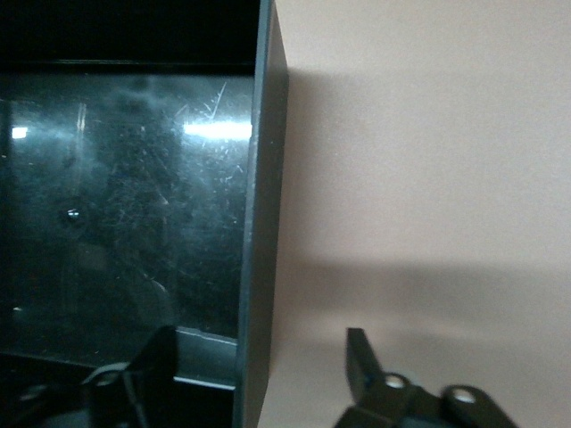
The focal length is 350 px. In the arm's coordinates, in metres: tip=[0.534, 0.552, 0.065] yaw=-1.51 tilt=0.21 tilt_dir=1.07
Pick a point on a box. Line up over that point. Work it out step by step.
Box: pixel (254, 224)
Where the gripper would land: (265, 340)
Gap right in the picture ≈ 0.005 m (measured parallel to the ground, though from here the point appears left of the landing spot)
Gap up in the picture ≈ 0.057 m
Picture right, in the arm's axes = (cos(yaw), sin(yaw)) = (cos(-1.51), sin(-1.51)) = (0.061, -0.998)
Picture up, in the arm's axes = (-sin(yaw), cos(yaw)) = (0.998, 0.061)
Move = gap right * picture right + gap up * picture up = 0.005 * (0.061, -0.998) + 0.057 * (0.998, 0.061) = (0.057, -0.002) m
Goal = tip + move = (0.534, 0.552) + (0.057, -0.002) = (0.591, 0.550) m
Distance to move = sqrt(0.057^2 + (-0.002)^2) = 0.057 m
Lined up already (within 0.02 m)? 0.057 >= 0.02, so no
